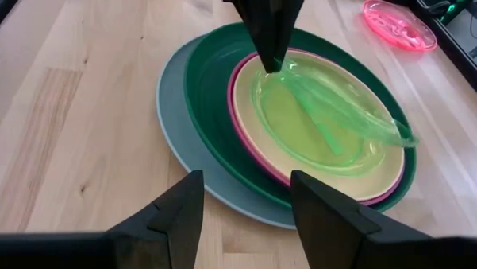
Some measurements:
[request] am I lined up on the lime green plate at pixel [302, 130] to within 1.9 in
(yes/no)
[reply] no
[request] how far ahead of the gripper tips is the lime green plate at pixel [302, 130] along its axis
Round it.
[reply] The lime green plate at pixel [302, 130] is 0.15 m ahead.
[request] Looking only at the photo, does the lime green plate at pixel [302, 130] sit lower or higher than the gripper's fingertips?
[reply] In the photo, the lime green plate at pixel [302, 130] appears higher than the gripper's fingertips.
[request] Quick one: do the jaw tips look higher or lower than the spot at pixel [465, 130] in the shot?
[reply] In the shot, the jaw tips appear lower than the spot at pixel [465, 130].
